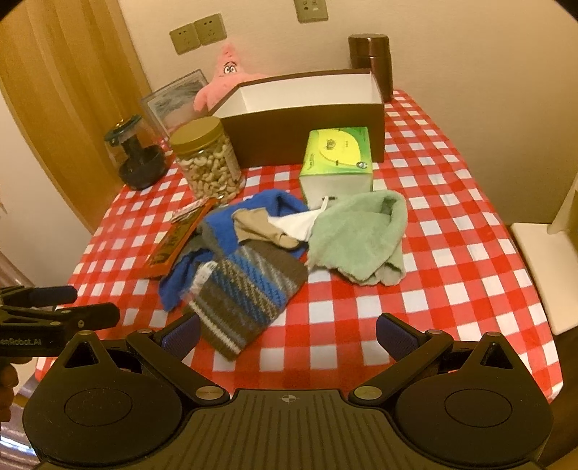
How far back from the lens is pixel (x=499, y=198)? No need to be exact.

Approx. 95 cm.

Along the viewing direction, how far away is pixel (x=95, y=198)? No need to be exact.

Approx. 53 cm.

Need the closer of pixel (x=475, y=201) and pixel (x=387, y=131) to the camera.

Pixel (x=475, y=201).

Now determine: pixel (x=505, y=169) or pixel (x=92, y=406), which is farther from the camera?

Pixel (x=505, y=169).

how far is it pixel (x=387, y=131) to pixel (x=153, y=291)
No need to be exact.

Approx. 56 cm.

Camera distance of pixel (x=153, y=291)? No need to be exact.

Approx. 37 cm.

Kindly provide the distance between pixel (x=499, y=198) and pixel (x=92, y=406). No need to be exact.

Approx. 140 cm.

